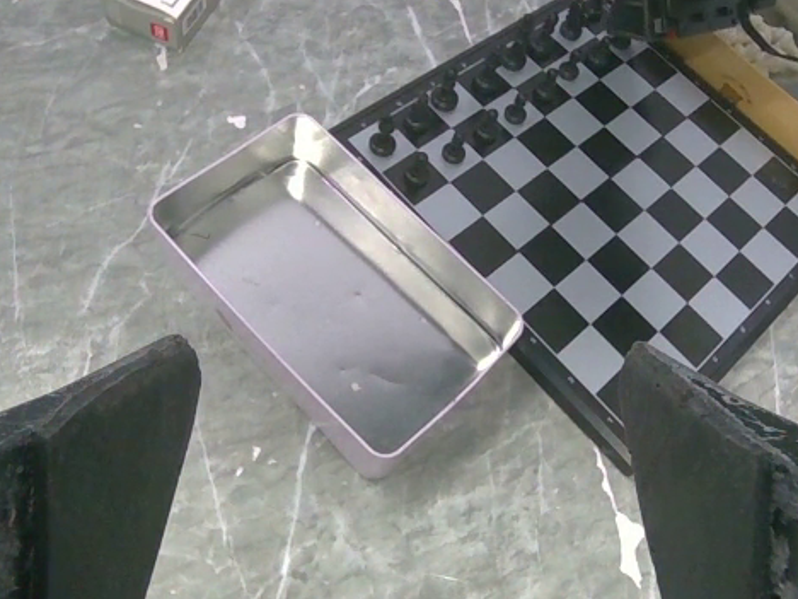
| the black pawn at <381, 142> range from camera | 48 centimetres |
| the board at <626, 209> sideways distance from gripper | right by 13 centimetres |
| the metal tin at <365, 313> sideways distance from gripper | left by 4 centimetres |
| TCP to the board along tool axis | 27 centimetres |
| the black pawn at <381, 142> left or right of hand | left |
